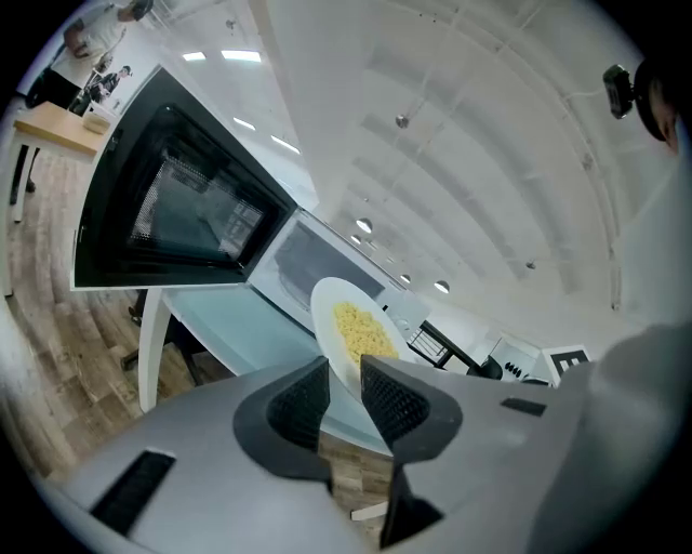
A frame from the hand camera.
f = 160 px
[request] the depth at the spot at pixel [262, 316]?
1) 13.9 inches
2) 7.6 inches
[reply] 1
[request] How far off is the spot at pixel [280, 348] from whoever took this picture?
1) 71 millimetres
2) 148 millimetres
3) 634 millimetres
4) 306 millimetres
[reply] 4
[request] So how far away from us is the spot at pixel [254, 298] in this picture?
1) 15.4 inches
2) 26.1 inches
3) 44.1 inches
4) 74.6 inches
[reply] 1
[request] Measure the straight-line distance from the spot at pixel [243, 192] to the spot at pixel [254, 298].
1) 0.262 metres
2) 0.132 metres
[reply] 1
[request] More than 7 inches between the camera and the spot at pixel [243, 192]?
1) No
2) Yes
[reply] 2
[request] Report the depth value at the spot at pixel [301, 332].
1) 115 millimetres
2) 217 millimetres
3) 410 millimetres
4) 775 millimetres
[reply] 3
